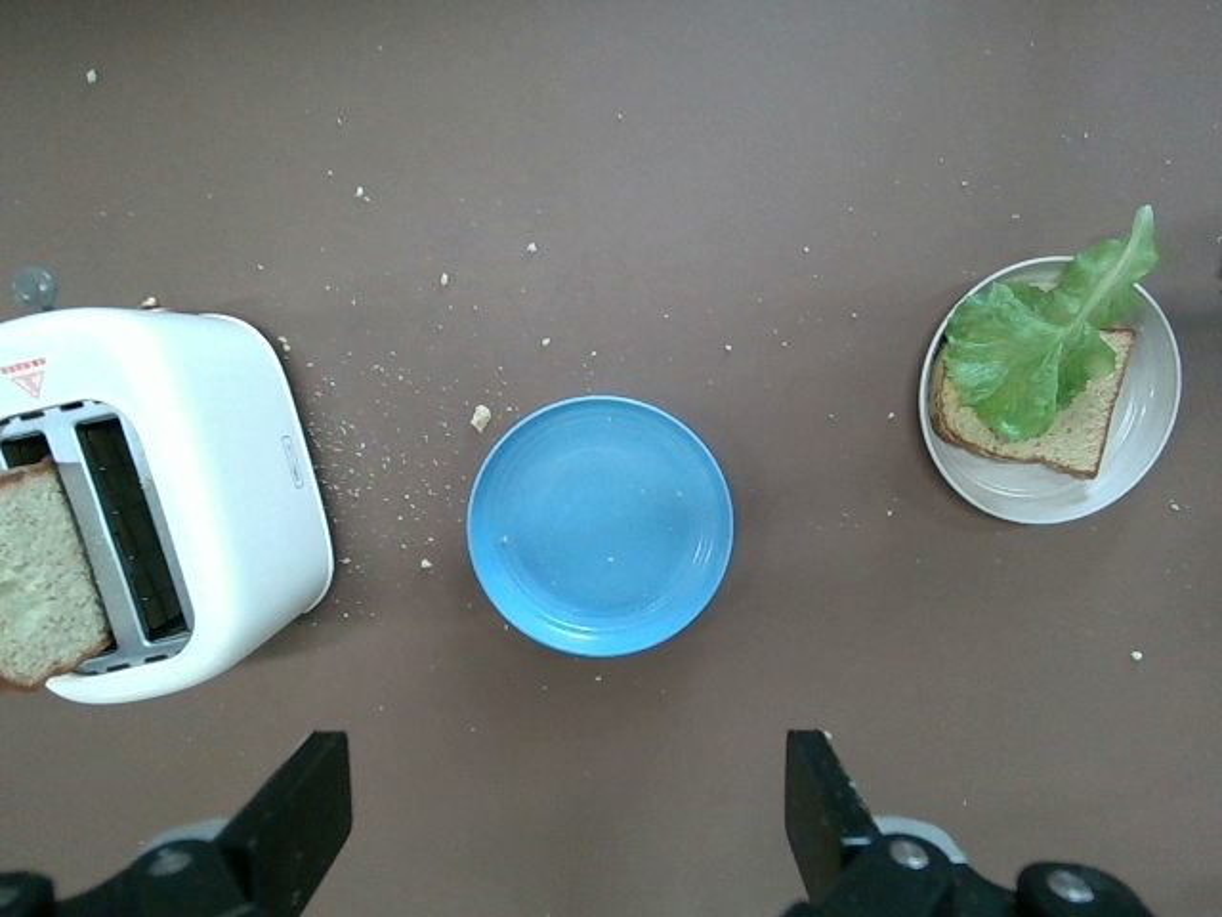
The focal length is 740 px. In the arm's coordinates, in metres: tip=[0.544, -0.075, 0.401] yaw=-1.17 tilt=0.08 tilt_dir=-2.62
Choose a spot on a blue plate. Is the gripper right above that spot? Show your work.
Blue plate: at (600, 514)
Going straight down, the gripper lands at: (598, 462)
Gap right in the image: about 0.000 m
Gap up in the image: about -0.040 m
Image right, in the arm's axes = (cos(yaw), sin(yaw)) = (cos(-1.17), sin(-1.17)) = (0.390, -0.921)
Image up, in the arm's axes = (-sin(yaw), cos(yaw)) = (0.921, 0.390)
Move = gap right * image right + gap up * image up = 0.000 * (0.390, -0.921) + (-0.040) * (0.921, 0.390) = (-0.037, -0.016) m
New position = tip + move = (0.544, -0.075) + (-0.037, -0.016) = (0.507, -0.091) m
Distance to move = sqrt((-0.037)^2 + (-0.016)^2) = 0.040 m
Lined up (within 0.02 m)? 0.040 >= 0.02, so no
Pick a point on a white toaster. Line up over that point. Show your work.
White toaster: at (163, 411)
Going straight down, the gripper lands at: (598, 462)
Gap right in the image: about -0.232 m
Gap up in the image: about 0.058 m
Image right, in the arm's axes = (cos(yaw), sin(yaw)) = (cos(-1.17), sin(-1.17)) = (0.390, -0.921)
Image up, in the arm's axes = (-sin(yaw), cos(yaw)) = (0.921, 0.390)
Move = gap right * image right + gap up * image up = -0.232 * (0.390, -0.921) + 0.058 * (0.921, 0.390) = (-0.037, 0.236) m
New position = tip + move = (0.544, -0.075) + (-0.037, 0.236) = (0.507, 0.161) m
Distance to move = sqrt((-0.037)^2 + 0.236^2) = 0.239 m
Already lined up (within 0.02 m)? 0.239 >= 0.02, so no
